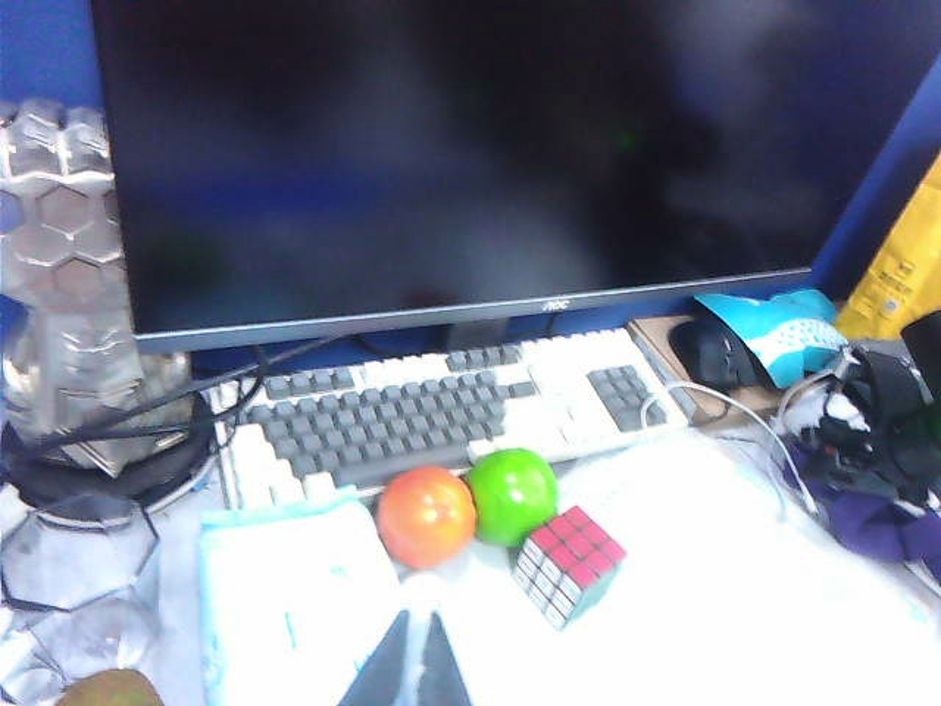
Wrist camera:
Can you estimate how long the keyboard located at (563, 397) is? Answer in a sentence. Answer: The maximum extent of the keyboard located at (563, 397) is roughly 429 mm.
